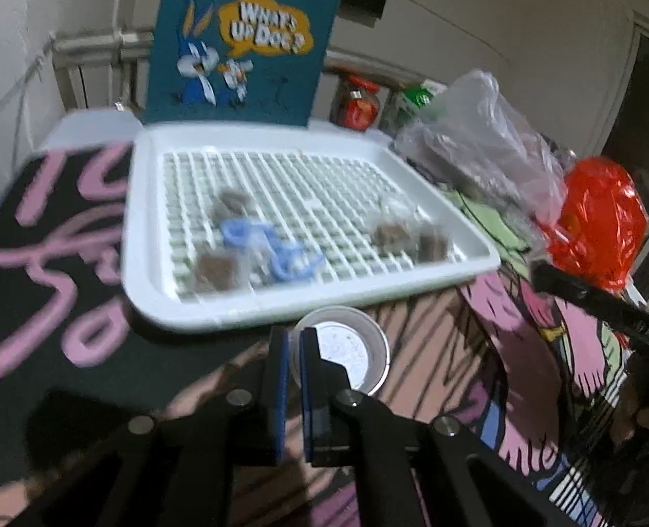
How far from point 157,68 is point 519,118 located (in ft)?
1.887

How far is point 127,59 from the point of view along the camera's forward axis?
1.143 ft

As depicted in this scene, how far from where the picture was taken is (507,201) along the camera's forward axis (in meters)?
0.451

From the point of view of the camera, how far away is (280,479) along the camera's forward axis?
0.126 metres

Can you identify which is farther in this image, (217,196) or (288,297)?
(217,196)

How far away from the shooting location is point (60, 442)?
0.307 feet

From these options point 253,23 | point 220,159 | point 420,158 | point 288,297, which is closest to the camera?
point 288,297

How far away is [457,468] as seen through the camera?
0.054 metres

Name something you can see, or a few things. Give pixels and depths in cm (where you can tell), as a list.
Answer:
- little clear plastic cup (341,349)
- white tray (174,302): 14.1 cm

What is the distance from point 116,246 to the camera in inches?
7.68

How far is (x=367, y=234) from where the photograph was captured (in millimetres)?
281

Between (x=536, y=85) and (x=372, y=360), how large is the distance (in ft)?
9.063

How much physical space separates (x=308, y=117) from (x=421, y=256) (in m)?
0.329

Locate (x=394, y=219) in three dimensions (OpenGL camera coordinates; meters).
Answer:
(0.064, 0.040, -0.279)

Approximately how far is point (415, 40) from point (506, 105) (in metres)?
1.657

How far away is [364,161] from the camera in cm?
41.8

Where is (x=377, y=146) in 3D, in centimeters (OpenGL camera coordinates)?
(7.7, 16.3, -41.8)

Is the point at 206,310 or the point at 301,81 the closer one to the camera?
the point at 206,310
